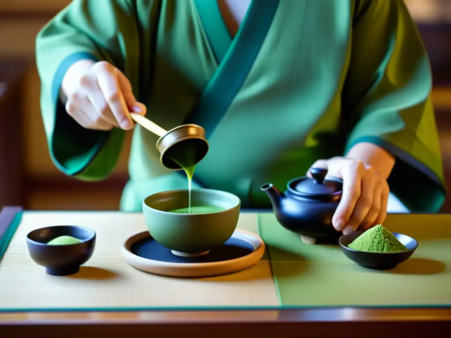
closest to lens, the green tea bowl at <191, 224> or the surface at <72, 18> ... The green tea bowl at <191, 224>
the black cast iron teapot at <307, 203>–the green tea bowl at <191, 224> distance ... 7 inches
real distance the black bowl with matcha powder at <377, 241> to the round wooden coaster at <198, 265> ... 9 inches
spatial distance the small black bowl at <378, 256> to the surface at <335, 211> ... 4 inches
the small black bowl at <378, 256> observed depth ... 43 inches
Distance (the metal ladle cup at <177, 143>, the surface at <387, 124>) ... 16 inches
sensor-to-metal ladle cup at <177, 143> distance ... 45 inches
